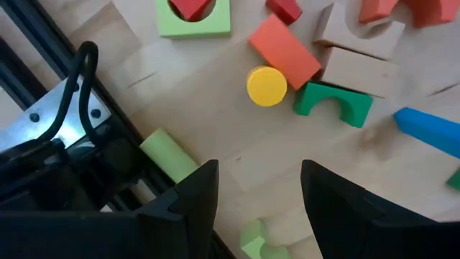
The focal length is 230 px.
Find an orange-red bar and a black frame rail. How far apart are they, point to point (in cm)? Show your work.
Orange-red bar: pixel (284, 52), depth ≈ 19.5 cm
Black frame rail: pixel (52, 44), depth ≈ 20.9 cm
Gap in the image plane ≈ 20.8 cm
Depth gap = 20.9 - 19.5 = 1.4 cm
Distance = √(gap in the image plane² + depth gap²) = √(20.8² + 1.4²) = 20.8 cm
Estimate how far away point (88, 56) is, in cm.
18.7
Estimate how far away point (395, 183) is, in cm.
26.0
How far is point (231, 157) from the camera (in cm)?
25.8
